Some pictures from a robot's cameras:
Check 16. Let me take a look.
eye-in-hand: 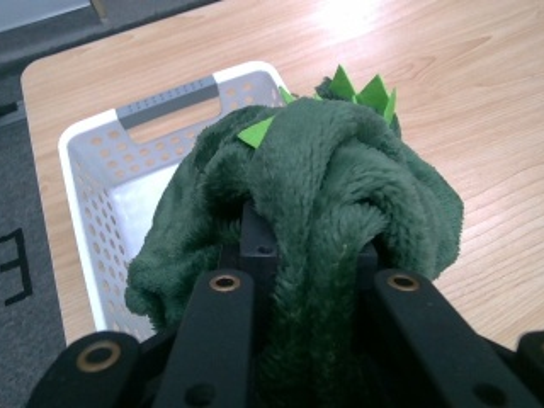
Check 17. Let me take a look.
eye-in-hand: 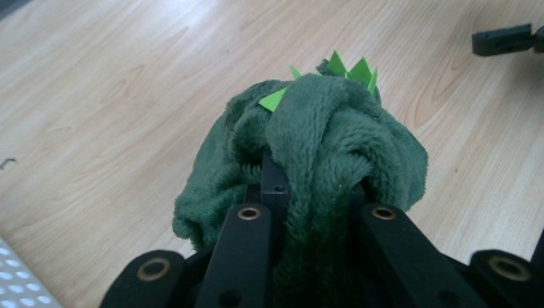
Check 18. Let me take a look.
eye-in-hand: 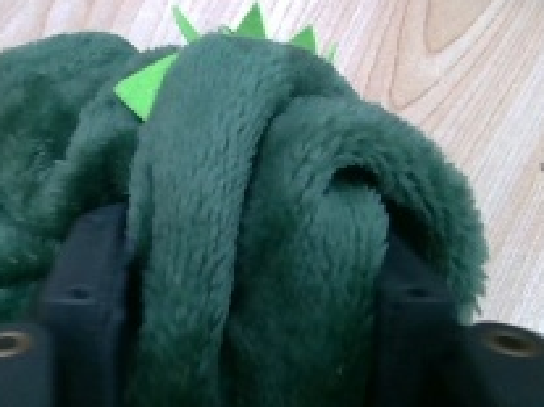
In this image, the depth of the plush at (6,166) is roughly eleven centimetres.
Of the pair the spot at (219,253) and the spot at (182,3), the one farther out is the spot at (182,3).
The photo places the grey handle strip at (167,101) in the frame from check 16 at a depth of twenty-eight centimetres.
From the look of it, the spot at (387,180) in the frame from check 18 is eight centimetres from the camera.
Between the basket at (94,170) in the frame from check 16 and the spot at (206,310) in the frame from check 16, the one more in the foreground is the spot at (206,310) in the frame from check 16.
